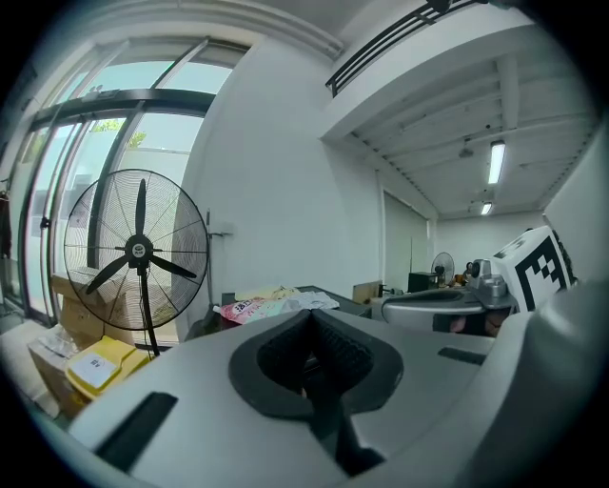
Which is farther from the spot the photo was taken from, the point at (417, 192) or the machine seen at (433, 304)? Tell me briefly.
The more distant is the point at (417, 192).
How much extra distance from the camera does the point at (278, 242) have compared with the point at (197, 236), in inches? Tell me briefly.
Around 15.8 inches deeper.
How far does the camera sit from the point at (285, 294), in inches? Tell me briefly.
It's 27.0 inches away.
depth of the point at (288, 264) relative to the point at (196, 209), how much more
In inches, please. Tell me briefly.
Around 18.5 inches, I think.
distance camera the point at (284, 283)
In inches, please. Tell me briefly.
Around 44.7 inches.
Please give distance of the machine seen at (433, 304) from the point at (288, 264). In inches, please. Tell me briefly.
It's about 43.4 inches.
